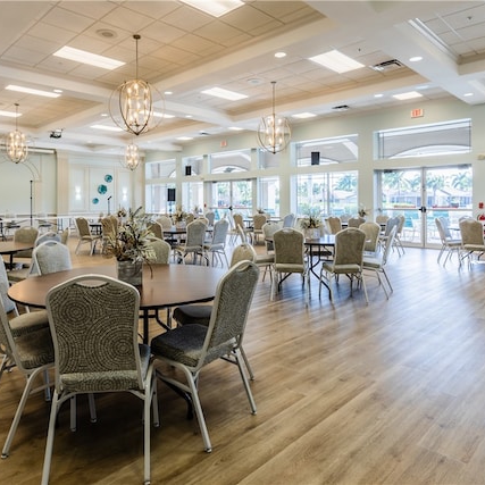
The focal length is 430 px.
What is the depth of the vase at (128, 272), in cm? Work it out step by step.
Opposite edges: (116, 273), (142, 273)
Physical size: about 17.7 cm
Size in the image = 142 - 116 = 26 px
Distance = focal length * physical size / size in the image = 430 * 17.7 / 26 = 292.7 cm
